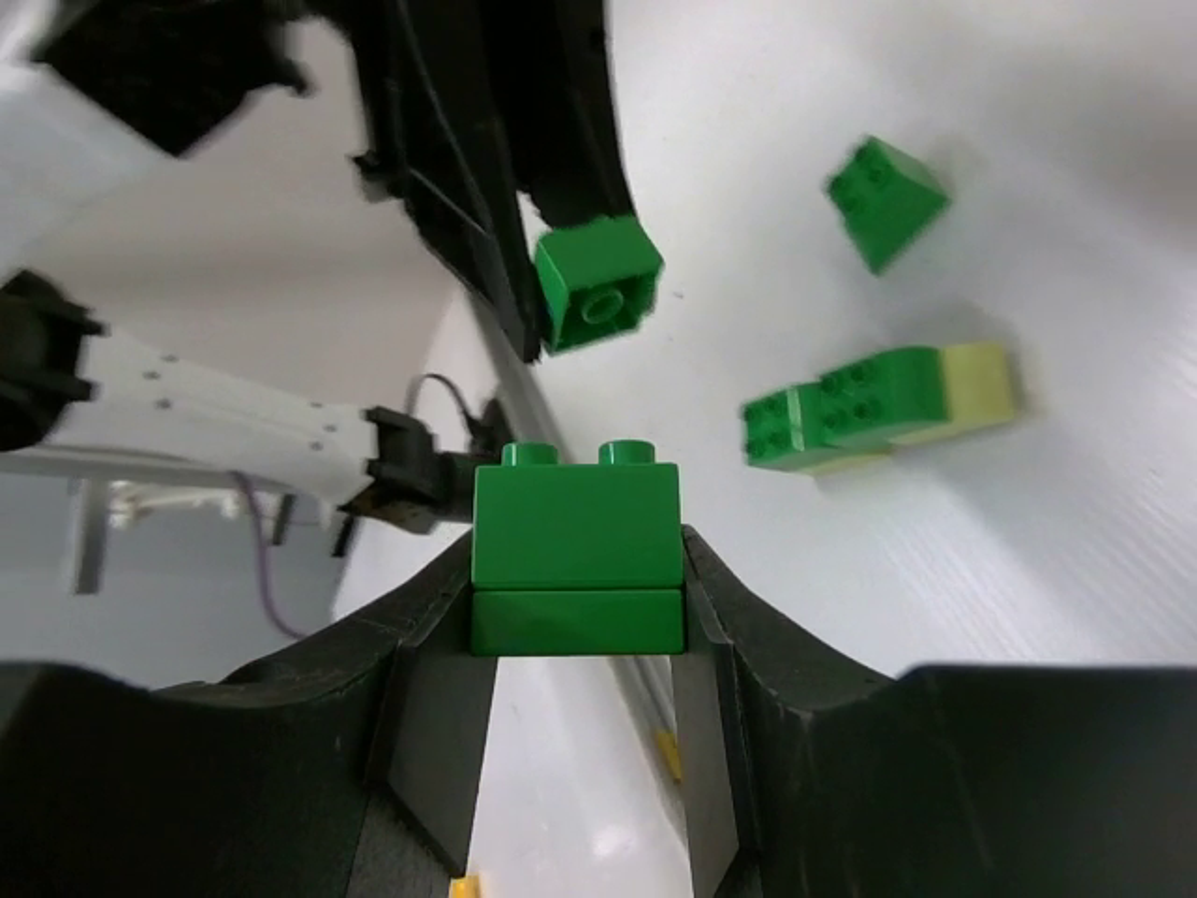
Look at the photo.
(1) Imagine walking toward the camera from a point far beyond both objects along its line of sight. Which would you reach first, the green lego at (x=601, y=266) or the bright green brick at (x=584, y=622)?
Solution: The green lego.
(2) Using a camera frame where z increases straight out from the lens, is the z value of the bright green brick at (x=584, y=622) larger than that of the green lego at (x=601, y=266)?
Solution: No.
